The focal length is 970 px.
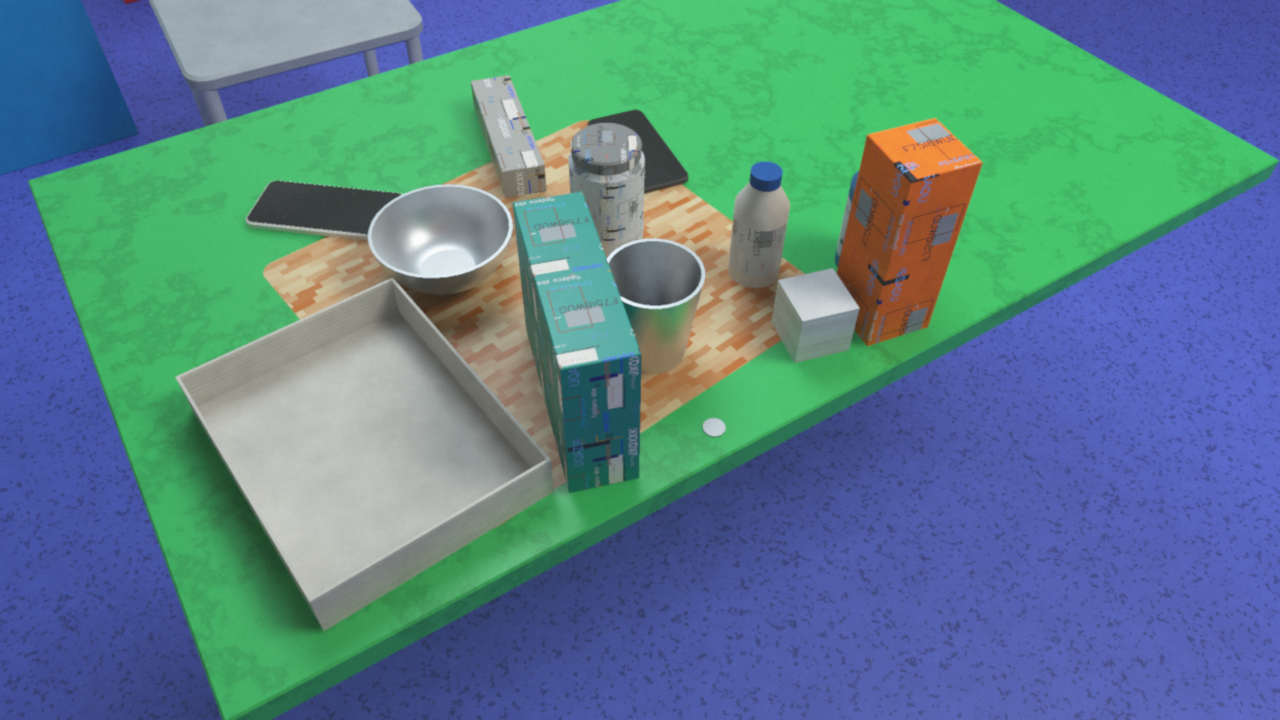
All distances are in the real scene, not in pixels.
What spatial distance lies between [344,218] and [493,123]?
0.20 m

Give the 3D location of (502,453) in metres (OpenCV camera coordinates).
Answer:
(-0.118, 0.081, 0.838)

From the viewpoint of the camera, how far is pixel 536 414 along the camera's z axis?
871 mm

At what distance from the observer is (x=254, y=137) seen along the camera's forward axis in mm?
1147

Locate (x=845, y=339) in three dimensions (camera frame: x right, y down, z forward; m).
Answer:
(0.193, -0.019, 0.914)

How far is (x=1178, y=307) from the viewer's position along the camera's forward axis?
199.4 cm

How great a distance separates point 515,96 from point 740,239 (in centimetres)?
36.8

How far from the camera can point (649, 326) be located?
84.2 cm

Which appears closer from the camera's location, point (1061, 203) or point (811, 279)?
point (811, 279)

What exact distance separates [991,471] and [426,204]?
1.15 m

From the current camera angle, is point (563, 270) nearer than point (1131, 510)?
Yes

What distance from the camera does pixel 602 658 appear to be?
57.85 inches

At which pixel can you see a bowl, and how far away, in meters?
(441, 238), 1.017 meters

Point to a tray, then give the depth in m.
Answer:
(365, 446), 0.841 m

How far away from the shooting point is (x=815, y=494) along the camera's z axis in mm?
1674

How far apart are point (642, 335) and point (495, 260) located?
178mm

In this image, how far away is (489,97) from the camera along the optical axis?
1.14 metres

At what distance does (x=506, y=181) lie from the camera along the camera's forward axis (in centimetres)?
105.9

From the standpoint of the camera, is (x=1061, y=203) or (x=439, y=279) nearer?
(x=439, y=279)
